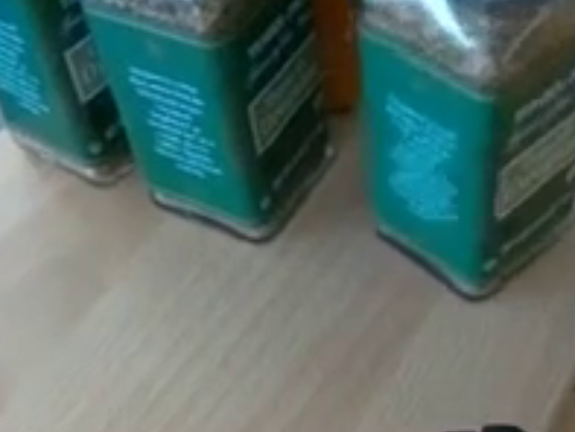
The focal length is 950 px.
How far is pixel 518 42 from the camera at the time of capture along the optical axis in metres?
0.190

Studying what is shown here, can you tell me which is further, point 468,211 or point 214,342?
point 214,342

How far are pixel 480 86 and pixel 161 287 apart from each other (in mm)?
113

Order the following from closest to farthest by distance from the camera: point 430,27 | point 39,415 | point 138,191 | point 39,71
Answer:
point 430,27, point 39,415, point 39,71, point 138,191

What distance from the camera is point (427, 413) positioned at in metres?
0.226

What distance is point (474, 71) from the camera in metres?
0.190

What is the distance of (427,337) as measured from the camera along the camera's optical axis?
0.241 meters

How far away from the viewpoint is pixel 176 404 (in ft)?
0.782

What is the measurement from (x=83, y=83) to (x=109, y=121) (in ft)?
0.055

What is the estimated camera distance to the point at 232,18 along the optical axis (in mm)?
218

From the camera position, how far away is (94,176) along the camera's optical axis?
29.0 centimetres

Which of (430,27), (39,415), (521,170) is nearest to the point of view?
(430,27)

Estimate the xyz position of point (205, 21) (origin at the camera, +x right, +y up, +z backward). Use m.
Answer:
(-0.017, 0.042, -0.215)

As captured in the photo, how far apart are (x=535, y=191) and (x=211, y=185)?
8.6 cm

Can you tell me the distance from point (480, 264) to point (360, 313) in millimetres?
35

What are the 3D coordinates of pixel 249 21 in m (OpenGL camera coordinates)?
(-0.008, 0.044, -0.223)

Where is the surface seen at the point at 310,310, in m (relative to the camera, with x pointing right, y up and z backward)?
(0.007, -0.025, -0.252)

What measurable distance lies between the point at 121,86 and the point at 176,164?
26 millimetres

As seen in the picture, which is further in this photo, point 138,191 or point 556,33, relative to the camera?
point 138,191

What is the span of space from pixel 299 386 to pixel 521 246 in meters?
0.067

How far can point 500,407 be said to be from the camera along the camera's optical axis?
225 mm

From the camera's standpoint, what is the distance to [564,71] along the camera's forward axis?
20.4 centimetres

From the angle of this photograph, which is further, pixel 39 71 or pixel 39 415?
pixel 39 71
